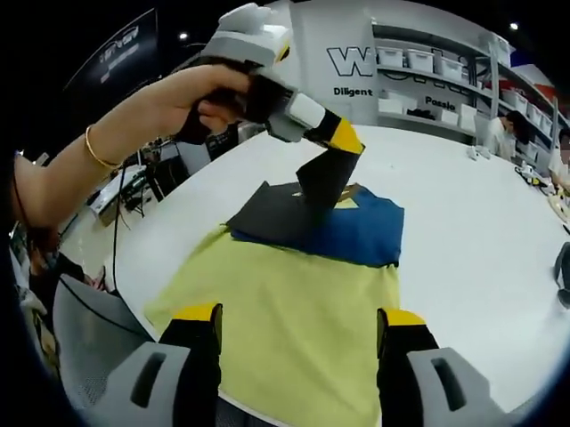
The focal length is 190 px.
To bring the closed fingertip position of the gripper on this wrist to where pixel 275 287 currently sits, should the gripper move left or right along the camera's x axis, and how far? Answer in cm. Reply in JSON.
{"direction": "left", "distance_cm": 3.9}

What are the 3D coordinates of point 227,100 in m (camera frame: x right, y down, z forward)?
(-0.060, -0.109, 0.132)

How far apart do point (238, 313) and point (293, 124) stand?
233 millimetres

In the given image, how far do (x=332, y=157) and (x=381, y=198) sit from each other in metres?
0.23

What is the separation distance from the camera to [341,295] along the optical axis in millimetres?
225

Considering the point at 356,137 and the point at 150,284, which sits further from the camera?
the point at 150,284

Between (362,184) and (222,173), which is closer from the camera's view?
(362,184)

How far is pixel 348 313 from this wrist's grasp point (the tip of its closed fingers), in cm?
10.8

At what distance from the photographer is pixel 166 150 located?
2.08 metres

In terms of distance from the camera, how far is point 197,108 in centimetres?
12.5

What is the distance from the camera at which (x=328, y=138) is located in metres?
0.15

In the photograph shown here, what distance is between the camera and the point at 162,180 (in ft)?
6.63

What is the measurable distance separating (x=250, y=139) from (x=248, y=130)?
4.793 ft

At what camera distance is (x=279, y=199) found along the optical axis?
40.8 cm

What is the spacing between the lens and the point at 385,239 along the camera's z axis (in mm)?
276

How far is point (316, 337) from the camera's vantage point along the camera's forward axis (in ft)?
0.62

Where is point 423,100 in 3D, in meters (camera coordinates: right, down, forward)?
(1.699, -1.624, 1.669)

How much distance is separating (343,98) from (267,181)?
7.839 ft

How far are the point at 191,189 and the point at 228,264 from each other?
401 millimetres

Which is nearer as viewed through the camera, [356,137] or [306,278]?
[356,137]

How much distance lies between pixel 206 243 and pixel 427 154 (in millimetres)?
774

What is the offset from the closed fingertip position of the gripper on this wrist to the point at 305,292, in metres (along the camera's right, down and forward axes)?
(0.001, 0.037, 0.110)

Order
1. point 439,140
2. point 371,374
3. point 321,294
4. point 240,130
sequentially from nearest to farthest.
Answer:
1. point 371,374
2. point 321,294
3. point 439,140
4. point 240,130

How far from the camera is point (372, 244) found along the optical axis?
27.5 cm

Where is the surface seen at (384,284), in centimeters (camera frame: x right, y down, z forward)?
(11.9, 8.3, 22.3)

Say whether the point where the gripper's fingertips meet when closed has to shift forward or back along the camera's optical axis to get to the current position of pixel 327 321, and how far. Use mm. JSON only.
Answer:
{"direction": "forward", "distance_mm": 74}

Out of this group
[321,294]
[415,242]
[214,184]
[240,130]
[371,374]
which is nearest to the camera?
[371,374]
